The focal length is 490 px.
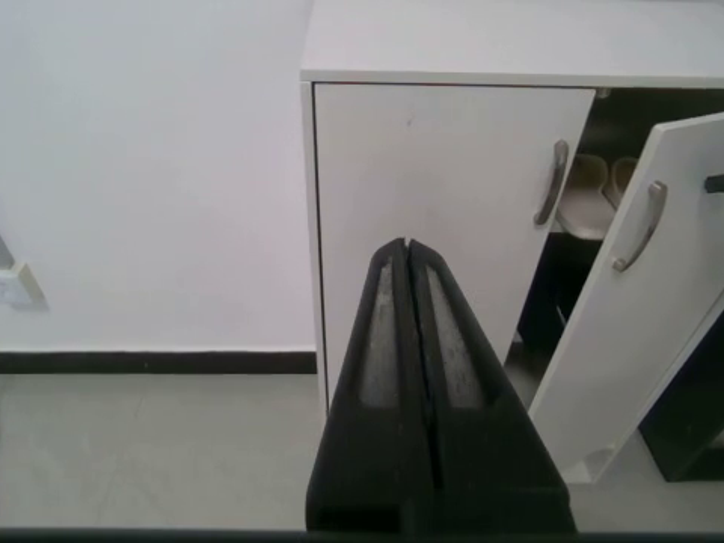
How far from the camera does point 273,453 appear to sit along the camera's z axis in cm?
96.0

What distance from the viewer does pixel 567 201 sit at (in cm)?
61.7

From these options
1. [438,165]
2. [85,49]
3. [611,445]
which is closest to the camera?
[438,165]

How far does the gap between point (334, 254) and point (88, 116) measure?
45.5 cm

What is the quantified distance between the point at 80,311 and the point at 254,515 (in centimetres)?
51.0

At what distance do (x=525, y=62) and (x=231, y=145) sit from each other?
1.516 feet

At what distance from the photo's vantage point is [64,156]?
2.442 ft

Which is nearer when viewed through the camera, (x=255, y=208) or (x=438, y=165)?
(x=438, y=165)

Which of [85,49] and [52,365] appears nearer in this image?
[85,49]

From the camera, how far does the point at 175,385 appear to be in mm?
1059

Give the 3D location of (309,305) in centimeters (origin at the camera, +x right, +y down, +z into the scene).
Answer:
(-10.2, 6.5, 96.2)

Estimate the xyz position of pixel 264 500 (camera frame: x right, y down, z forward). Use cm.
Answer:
(-17.8, 41.7, 89.8)

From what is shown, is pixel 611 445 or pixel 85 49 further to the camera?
pixel 611 445

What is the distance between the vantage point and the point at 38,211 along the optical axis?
0.807m

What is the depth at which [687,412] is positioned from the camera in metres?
0.860

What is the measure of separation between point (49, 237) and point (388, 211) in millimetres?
660

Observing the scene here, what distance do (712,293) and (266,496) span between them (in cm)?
77.8

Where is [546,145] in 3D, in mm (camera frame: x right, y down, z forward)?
(167, -115, 449)

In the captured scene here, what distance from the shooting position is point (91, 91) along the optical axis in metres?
0.683

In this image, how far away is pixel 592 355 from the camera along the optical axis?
0.569 metres

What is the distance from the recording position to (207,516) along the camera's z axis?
87.3 cm

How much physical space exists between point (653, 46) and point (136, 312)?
36.28 inches

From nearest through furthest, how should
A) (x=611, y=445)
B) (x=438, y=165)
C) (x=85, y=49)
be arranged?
(x=438, y=165) < (x=85, y=49) < (x=611, y=445)
